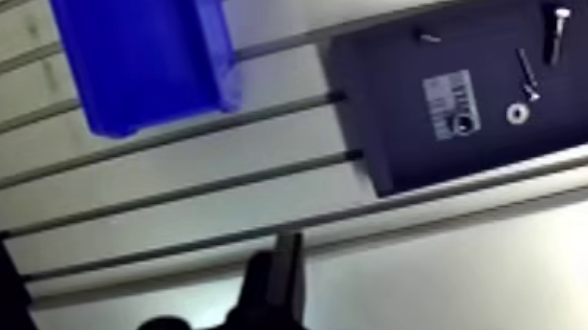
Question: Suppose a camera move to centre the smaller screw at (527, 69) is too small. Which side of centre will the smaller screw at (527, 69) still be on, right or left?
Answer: right

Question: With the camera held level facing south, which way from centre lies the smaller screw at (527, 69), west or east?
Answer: west

